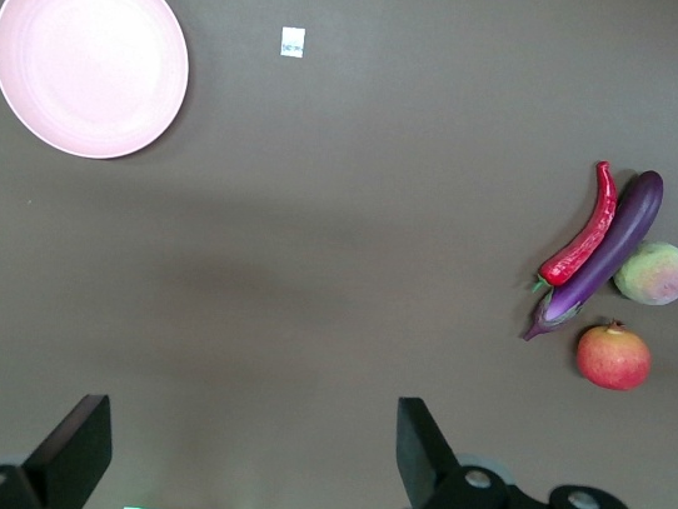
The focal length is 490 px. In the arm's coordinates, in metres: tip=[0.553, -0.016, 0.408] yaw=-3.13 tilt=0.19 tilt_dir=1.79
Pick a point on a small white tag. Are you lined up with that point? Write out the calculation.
Small white tag: pixel (292, 46)
Where the gripper would land: (262, 182)
Error right in the picture ≈ 0.037 m
Error up in the picture ≈ 0.149 m
Picture right, in the arm's axes = (cos(yaw), sin(yaw)) = (cos(-3.13), sin(-3.13)) = (-1.000, -0.012)
Picture up, in the arm's axes = (-sin(yaw), cos(yaw)) = (0.012, -1.000)
Move = error right × picture right + error up × picture up = 0.037 × (-1.000, -0.012) + 0.149 × (0.012, -1.000) = (-0.035, -0.149) m
New position = tip + move = (0.553, -0.016) + (-0.035, -0.149) = (0.518, -0.165) m
Distance to move = √((-0.035)² + (-0.149)²) = 0.153 m
Lined up (within 0.02 m)? 0.153 ≥ 0.02, so no
